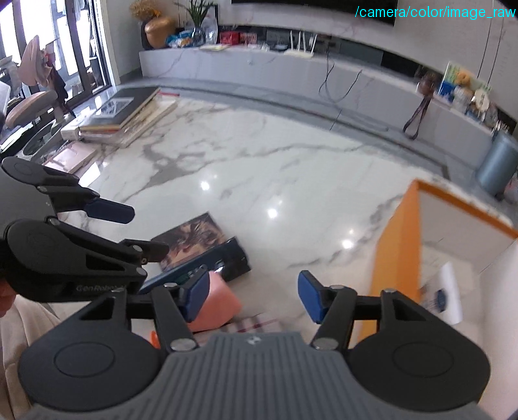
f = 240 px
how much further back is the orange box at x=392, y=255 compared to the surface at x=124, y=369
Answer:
about 18.6 cm
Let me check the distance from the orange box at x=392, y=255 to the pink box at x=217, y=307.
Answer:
about 18.7 cm
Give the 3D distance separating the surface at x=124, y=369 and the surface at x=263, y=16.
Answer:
about 206.4 cm
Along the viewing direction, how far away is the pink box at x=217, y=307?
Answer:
about 21.1 cm
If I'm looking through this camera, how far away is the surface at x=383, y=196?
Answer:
about 36.9 cm
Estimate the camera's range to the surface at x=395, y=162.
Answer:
about 43.4 cm
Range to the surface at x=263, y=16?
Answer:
about 138.7 cm
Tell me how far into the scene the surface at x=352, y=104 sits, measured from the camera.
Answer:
about 139.1 cm
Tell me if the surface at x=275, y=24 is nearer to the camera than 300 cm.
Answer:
yes
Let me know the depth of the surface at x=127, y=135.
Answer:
about 47.0 cm
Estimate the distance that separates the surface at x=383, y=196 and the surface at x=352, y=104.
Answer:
about 131.4 cm
